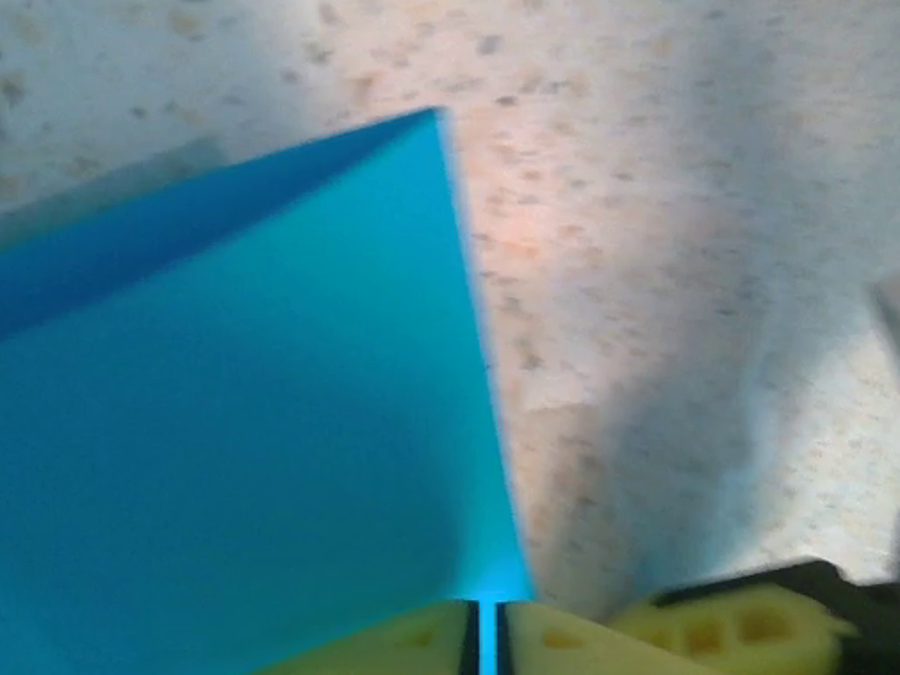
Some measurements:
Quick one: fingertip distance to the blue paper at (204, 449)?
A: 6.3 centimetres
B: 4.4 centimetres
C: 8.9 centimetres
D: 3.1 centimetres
B
